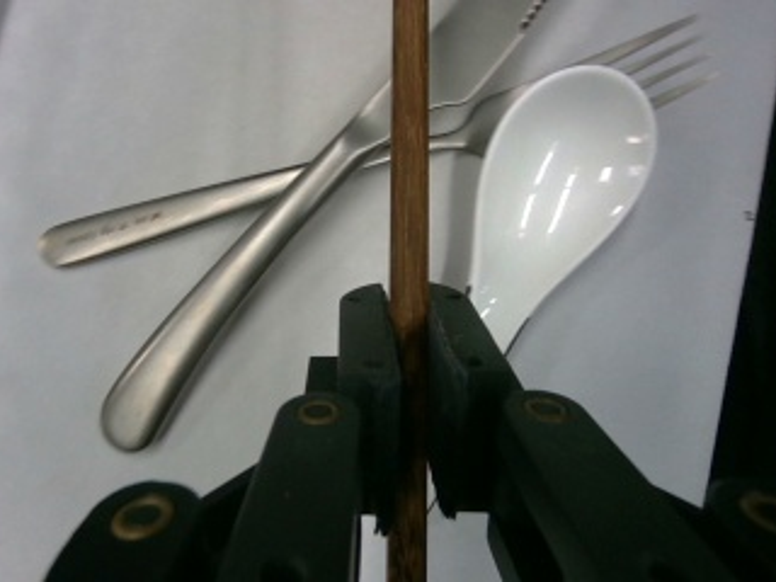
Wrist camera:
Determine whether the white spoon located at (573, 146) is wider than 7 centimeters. no
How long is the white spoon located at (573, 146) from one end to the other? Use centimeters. about 6.4 centimeters
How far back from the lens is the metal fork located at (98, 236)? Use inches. about 6.2 inches
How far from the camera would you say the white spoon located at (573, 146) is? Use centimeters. about 14.2 centimeters
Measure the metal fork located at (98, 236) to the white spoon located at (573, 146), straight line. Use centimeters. about 13.8 centimeters
